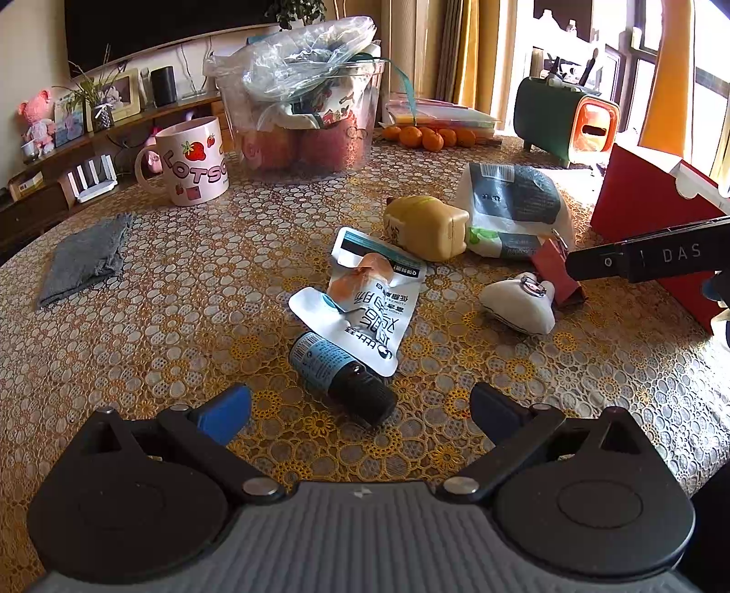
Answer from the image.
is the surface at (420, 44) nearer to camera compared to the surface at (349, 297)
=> no
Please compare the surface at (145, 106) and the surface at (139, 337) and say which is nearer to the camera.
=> the surface at (139, 337)
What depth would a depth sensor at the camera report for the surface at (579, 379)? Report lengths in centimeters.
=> ~19 cm
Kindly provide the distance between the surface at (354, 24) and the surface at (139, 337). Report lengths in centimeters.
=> ~46 cm
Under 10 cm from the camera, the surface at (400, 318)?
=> no
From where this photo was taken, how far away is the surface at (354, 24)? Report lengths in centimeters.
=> ~35 cm
